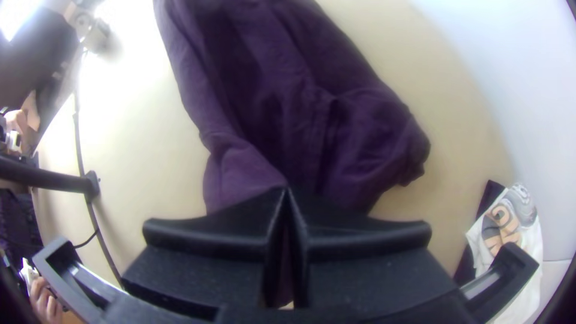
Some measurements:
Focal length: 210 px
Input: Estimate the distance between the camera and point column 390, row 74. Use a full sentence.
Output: The distance from the camera to point column 390, row 74 comes out to 0.280m.
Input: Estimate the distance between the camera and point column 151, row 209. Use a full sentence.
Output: The distance from the camera to point column 151, row 209 comes out to 0.222m.
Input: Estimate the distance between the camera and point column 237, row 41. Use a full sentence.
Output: The distance from the camera to point column 237, row 41 comes out to 0.254m.
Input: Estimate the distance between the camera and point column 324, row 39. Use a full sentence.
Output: The distance from the camera to point column 324, row 39 comes out to 0.255m.
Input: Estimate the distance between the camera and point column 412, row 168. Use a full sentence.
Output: The distance from the camera to point column 412, row 168 comes out to 0.199m.
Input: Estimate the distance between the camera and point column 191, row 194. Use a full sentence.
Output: The distance from the camera to point column 191, row 194 comes out to 0.230m.
